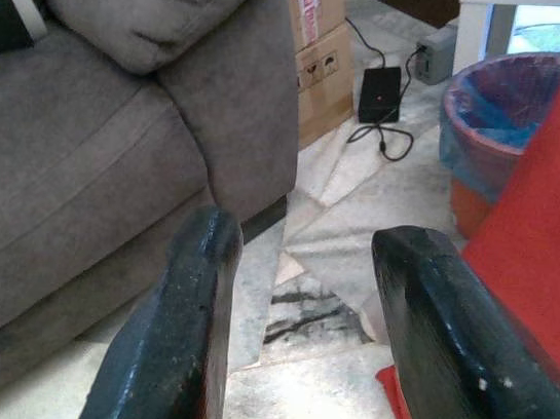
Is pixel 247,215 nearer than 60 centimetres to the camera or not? Nope.
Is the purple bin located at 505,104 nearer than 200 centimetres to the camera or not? Yep.
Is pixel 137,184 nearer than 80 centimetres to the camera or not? Yep.
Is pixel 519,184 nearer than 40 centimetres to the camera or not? Yep.
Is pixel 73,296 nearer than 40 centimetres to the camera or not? Nope.
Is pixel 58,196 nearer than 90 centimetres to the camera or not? Yep.
